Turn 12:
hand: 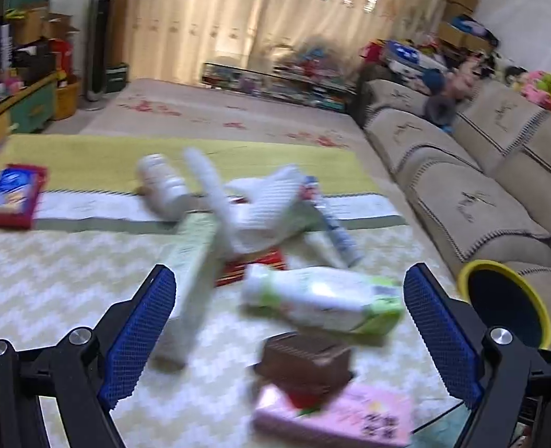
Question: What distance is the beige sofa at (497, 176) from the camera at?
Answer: 1.568 m.

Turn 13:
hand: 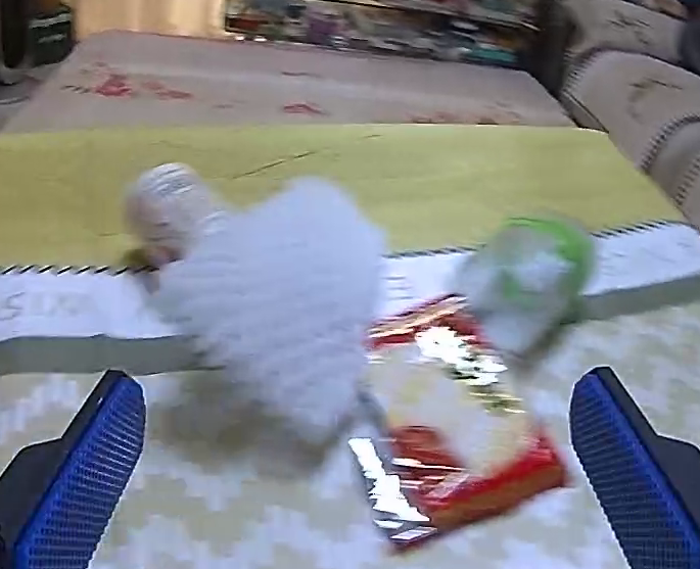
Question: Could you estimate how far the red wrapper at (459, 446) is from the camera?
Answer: 0.237 m.

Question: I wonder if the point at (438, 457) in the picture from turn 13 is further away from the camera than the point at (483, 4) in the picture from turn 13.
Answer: No.

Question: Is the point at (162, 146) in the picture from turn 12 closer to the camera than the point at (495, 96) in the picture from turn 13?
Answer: Yes.

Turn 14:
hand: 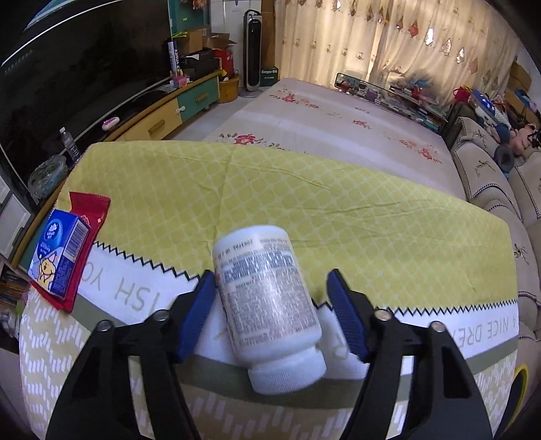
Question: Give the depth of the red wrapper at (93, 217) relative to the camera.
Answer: 0.140 m.

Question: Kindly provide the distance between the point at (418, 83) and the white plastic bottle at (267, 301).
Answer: 2.703 m.

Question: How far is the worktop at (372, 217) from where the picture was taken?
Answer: 0.143 m.

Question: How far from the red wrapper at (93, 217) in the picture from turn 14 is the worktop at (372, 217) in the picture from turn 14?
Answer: 0.238 m.

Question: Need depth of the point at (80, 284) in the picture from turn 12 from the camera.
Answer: 0.285 m.

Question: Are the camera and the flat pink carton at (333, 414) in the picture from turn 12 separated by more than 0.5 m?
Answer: No.

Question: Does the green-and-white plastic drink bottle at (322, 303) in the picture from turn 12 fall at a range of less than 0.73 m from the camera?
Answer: Yes.

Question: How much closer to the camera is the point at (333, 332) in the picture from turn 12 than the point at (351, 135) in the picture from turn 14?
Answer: 0.870 m.

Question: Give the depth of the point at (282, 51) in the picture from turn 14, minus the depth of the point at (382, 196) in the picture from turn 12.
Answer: 1.278 m.

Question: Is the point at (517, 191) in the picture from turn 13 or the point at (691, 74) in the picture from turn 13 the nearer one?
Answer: The point at (517, 191) in the picture from turn 13.

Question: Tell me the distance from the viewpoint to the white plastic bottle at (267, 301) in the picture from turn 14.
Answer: 0.083 m.

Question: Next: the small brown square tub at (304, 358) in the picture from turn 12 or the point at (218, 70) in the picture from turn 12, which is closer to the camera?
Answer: The small brown square tub at (304, 358) in the picture from turn 12.

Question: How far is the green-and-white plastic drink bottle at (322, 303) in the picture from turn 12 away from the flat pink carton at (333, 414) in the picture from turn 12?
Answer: 0.108 m.

